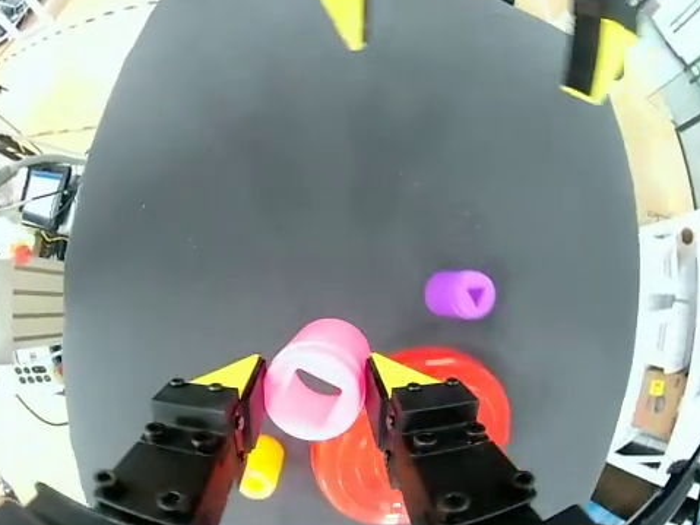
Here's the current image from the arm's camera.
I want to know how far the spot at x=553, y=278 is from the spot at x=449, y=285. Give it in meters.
~0.140m
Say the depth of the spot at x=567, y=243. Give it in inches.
~10.2in
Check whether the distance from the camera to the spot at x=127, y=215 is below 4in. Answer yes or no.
No
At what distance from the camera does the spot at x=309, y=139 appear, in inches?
~9.5in
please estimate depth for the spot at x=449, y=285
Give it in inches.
~8.0in
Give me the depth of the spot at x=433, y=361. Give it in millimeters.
~217mm
